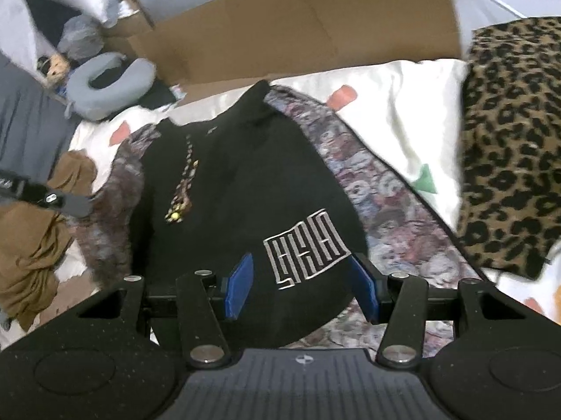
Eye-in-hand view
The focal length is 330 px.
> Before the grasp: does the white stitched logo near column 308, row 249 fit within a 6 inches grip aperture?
Yes
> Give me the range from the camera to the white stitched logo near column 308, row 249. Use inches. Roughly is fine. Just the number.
14
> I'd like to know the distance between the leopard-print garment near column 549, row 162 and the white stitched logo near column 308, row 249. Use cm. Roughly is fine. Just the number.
28
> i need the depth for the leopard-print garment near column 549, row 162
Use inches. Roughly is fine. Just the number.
10
